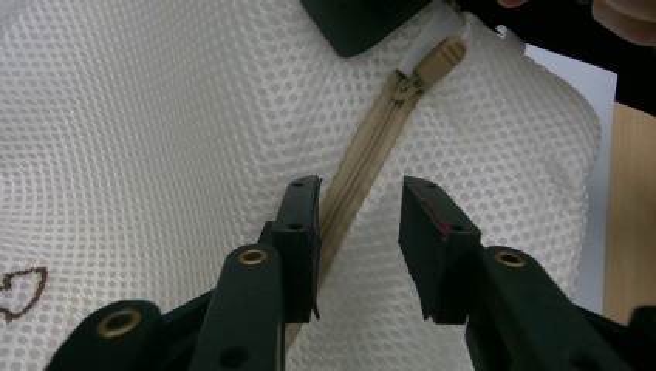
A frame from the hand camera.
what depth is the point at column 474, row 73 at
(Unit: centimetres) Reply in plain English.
The distance from the camera to the point at column 474, row 73 is 13.8 centimetres.
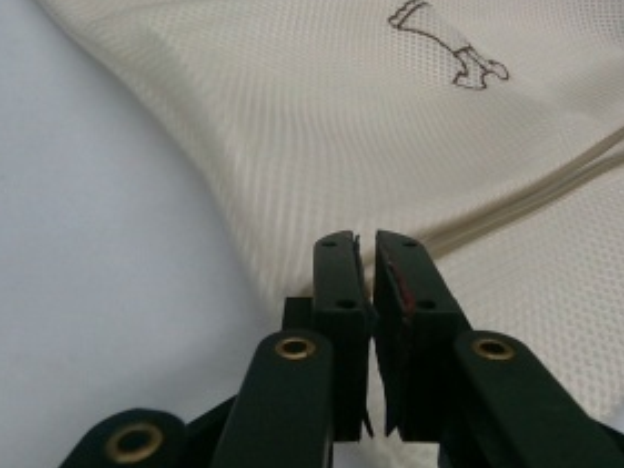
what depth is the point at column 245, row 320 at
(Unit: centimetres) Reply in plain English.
The distance from the camera to the point at column 245, row 320 is 17.3 centimetres.
